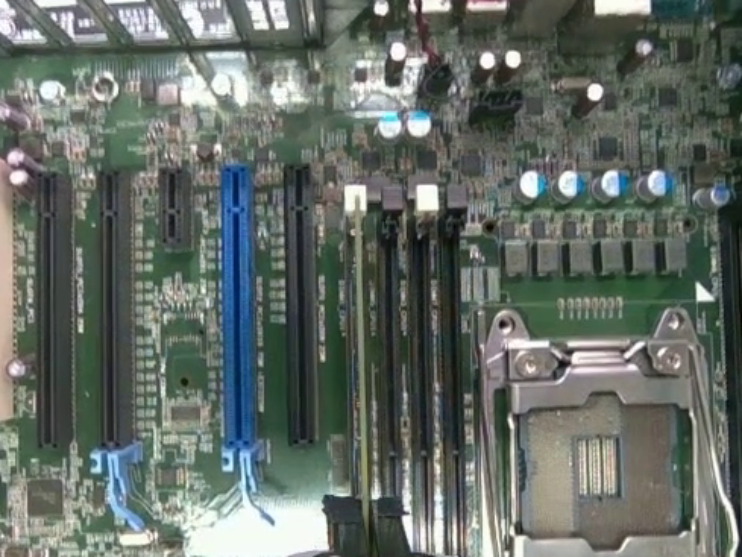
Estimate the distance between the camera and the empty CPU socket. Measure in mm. 193
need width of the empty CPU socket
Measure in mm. 47
